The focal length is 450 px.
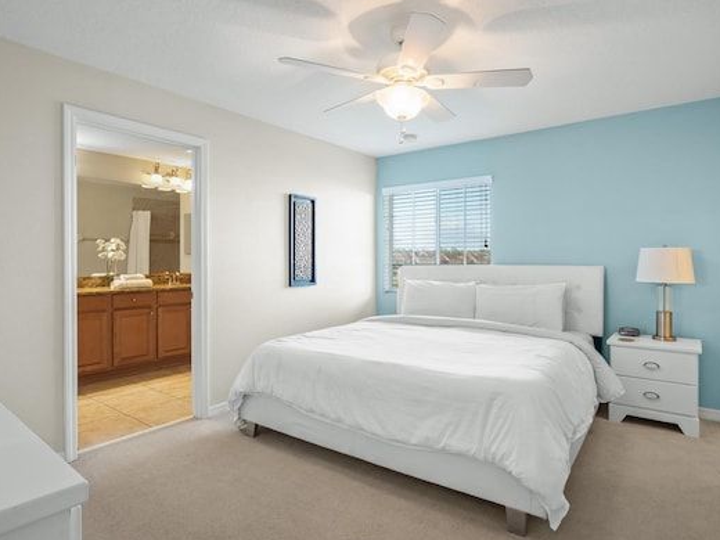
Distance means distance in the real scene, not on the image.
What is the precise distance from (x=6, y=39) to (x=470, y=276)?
381 centimetres

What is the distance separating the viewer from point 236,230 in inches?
148

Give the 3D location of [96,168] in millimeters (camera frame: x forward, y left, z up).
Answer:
(4938, 2849, 1100)

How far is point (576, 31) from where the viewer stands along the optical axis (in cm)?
235

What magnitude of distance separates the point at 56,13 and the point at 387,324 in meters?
2.91

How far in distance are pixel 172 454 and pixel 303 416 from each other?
0.87 metres

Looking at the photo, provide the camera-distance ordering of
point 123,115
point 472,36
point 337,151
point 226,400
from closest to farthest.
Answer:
point 472,36 < point 123,115 < point 226,400 < point 337,151

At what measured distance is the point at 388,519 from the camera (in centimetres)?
209

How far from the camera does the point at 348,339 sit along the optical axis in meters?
3.11

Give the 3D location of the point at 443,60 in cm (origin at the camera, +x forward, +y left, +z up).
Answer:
(269, -51, 126)

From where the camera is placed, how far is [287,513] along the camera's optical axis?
84.9 inches

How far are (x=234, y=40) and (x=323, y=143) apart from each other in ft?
6.92

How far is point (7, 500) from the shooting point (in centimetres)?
61

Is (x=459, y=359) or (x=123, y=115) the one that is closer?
(x=459, y=359)

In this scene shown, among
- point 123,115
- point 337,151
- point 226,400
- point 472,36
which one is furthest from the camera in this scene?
point 337,151

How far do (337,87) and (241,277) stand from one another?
1.72 metres

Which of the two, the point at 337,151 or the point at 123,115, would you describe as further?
the point at 337,151

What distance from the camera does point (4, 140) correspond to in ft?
8.41

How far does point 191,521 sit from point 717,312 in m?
3.76

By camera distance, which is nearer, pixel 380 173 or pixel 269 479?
pixel 269 479

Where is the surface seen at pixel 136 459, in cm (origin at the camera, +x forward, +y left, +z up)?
(278, 137, -116)

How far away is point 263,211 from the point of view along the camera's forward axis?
3998 millimetres

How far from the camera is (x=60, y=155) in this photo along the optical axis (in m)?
2.77
